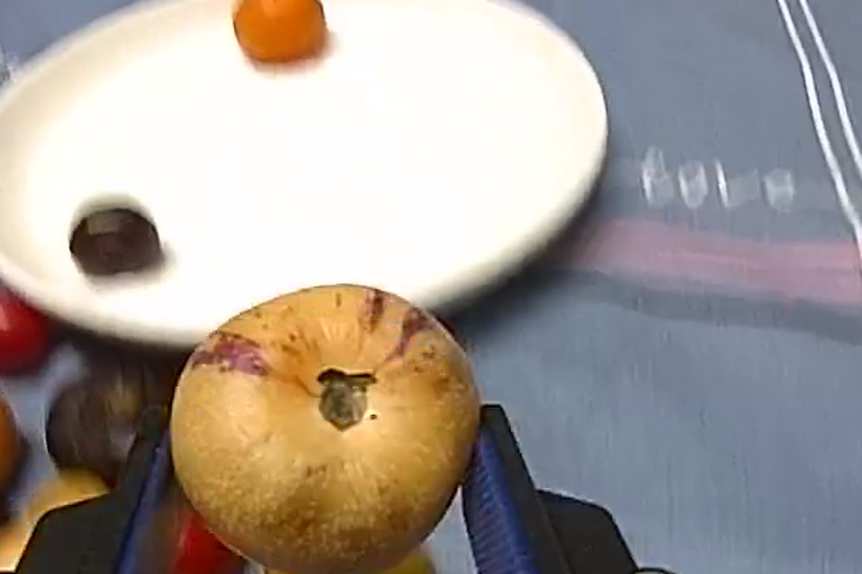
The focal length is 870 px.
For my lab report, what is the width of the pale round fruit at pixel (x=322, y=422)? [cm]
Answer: 3.8cm.
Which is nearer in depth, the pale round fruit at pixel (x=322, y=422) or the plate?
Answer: The pale round fruit.
